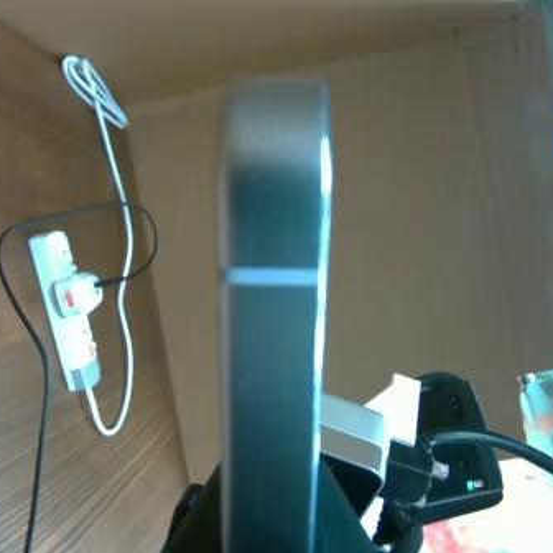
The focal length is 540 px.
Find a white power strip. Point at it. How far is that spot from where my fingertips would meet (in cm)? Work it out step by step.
Where the fingertips would meet: at (273, 486), depth ≈ 9.5 cm
White power strip: at (71, 293), depth ≈ 64.2 cm
Forward = object depth - fingertip depth = 64.2 - 9.5 = 54.7 cm
Right of the fingertips ≈ -24.9 cm
Down from the fingertips ≈ -3.9 cm
Distance = sqrt(forward^2 + right^2 + down^2) = sqrt(54.7^2 + (-24.9)^2 + (-3.9)^2) = 60.2 cm
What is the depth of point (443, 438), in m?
0.234
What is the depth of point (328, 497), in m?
0.075
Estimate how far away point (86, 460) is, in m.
0.697
